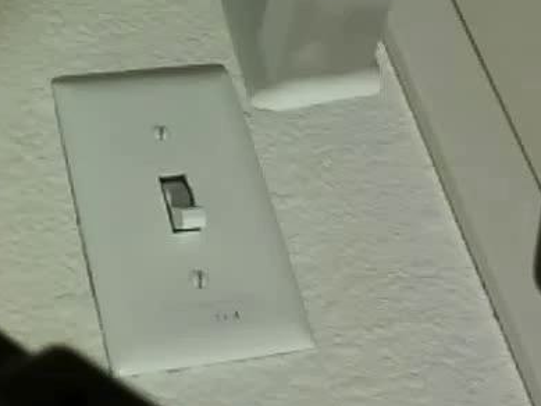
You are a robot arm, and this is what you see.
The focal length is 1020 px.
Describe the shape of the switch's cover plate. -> The cover plate is a flat rectangle.
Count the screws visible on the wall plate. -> Two screws.
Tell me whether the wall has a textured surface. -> Yes, it's textured.
Distance, the light switch at (182,224) to the surface at (82,266)? -> 1.5 inches
Depth estimate for the light switch at (182,224), please. -> 14.7 inches
